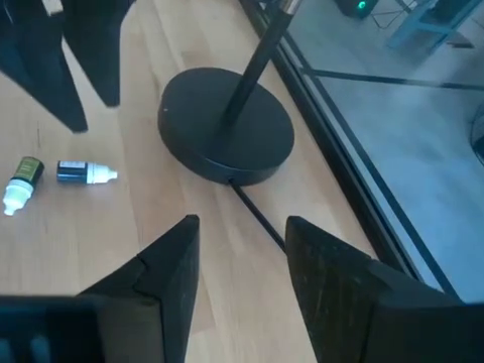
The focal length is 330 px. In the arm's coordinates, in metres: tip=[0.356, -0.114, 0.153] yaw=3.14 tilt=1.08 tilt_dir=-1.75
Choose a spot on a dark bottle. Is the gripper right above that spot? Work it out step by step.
Dark bottle: at (85, 173)
Where the gripper would land: (151, 348)
Error right in the image ≈ -0.074 m
Error up in the image ≈ 0.123 m
Image right, in the arm's axes = (cos(yaw), sin(yaw)) = (cos(3.14), sin(3.14)) = (-1.000, 0.002)
Image up, in the arm's axes = (-sin(yaw), cos(yaw)) = (-0.002, -1.000)
Move = error right × image right + error up × image up = -0.074 × (-1.000, 0.002) + 0.123 × (-0.002, -1.000) = (0.074, -0.123) m
Goal = tip + move = (0.356, -0.114) + (0.074, -0.123) = (0.430, -0.237) m
Length of the move = √(0.074² + (-0.123)²) = 0.144 m
Lined up (within 0.02 m)? 0.144 ≥ 0.02, so no
